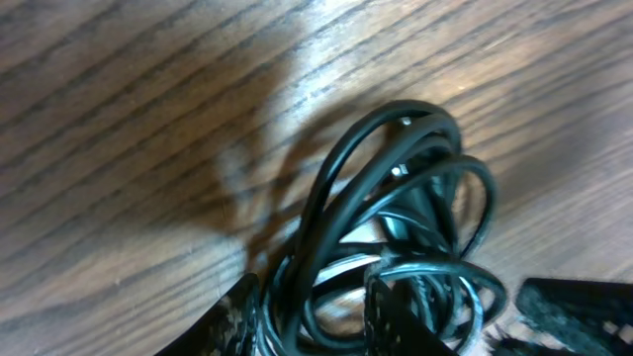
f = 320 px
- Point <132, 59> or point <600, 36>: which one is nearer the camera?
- Closer: point <132, 59>
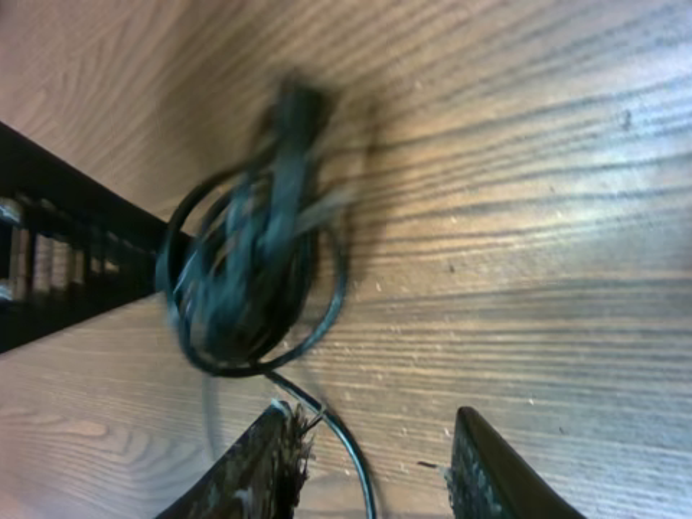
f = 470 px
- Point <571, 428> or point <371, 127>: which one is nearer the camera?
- Closer: point <571, 428>
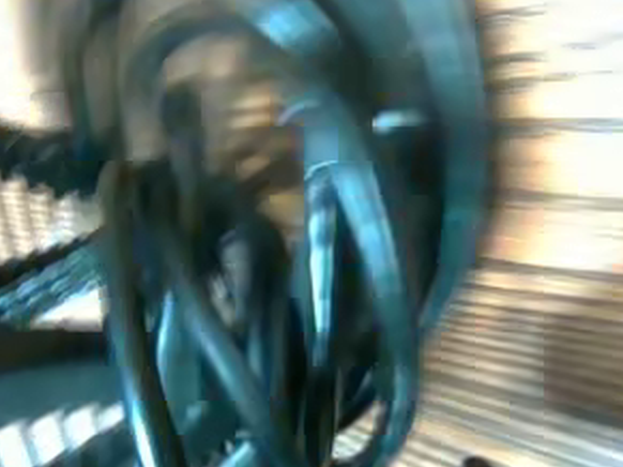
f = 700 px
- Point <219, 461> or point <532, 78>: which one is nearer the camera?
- Closer: point <532, 78>
